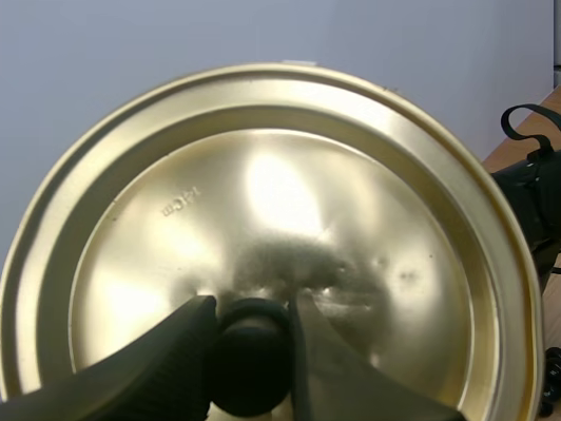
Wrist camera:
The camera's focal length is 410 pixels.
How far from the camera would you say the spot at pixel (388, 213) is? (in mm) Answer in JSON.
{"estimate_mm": 130}
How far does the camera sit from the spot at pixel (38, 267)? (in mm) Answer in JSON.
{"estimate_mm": 137}
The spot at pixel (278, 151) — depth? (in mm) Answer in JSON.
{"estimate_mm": 134}
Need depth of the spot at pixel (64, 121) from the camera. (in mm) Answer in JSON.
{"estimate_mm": 310}
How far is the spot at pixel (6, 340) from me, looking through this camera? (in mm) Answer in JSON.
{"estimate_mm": 137}
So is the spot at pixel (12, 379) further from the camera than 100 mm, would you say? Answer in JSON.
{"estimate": true}
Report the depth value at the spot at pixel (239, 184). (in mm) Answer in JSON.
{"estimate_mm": 135}
